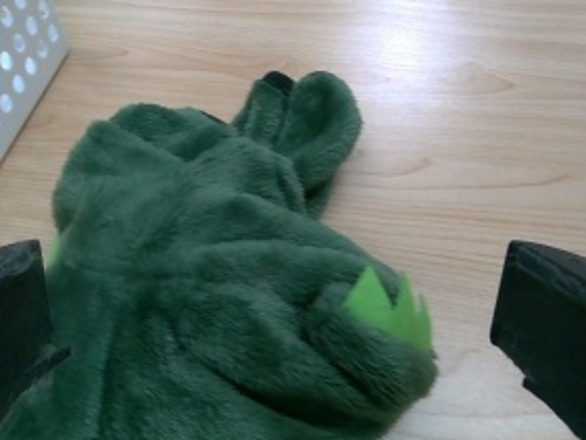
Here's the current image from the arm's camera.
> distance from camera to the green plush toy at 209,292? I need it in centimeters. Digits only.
14.5
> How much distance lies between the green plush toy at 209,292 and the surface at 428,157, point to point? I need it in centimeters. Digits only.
14.8
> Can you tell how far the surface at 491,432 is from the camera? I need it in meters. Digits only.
0.175
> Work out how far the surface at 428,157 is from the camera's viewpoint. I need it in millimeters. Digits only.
243
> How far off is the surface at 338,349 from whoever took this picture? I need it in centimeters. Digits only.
13.5
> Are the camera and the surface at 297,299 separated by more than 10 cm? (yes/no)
Yes
